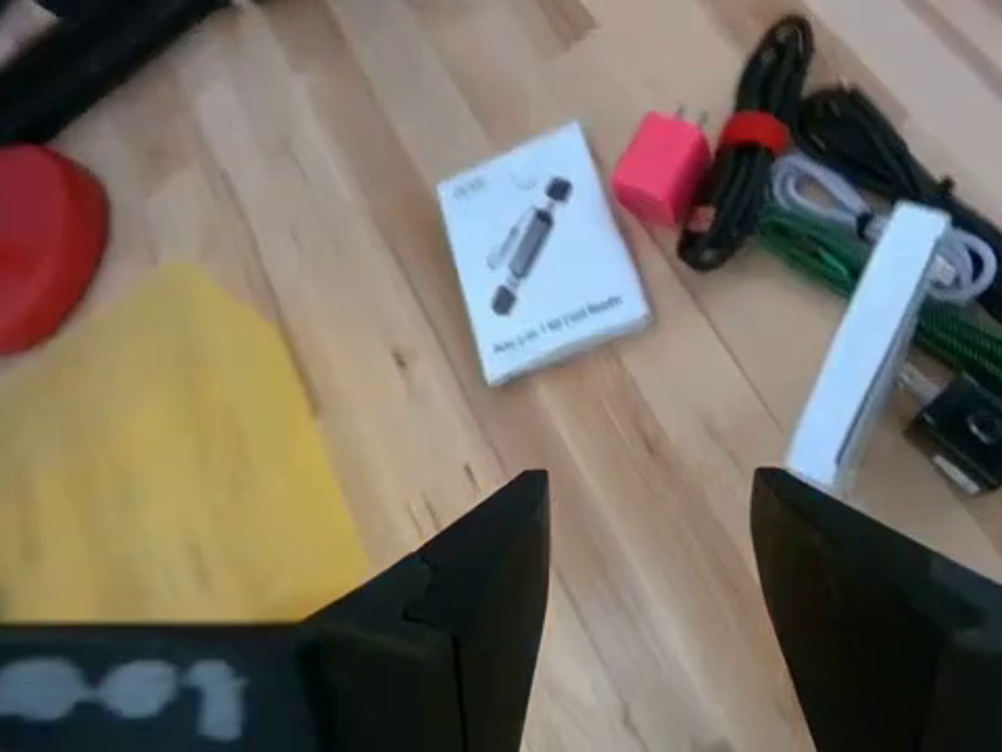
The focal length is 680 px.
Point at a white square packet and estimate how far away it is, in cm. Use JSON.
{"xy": [545, 249], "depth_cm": 33.9}
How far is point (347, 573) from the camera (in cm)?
33.7
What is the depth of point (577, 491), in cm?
32.0
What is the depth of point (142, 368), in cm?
38.6
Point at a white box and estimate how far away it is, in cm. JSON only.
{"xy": [865, 343], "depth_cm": 18.9}
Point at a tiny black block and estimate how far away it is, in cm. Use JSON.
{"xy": [977, 427], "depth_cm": 25.0}
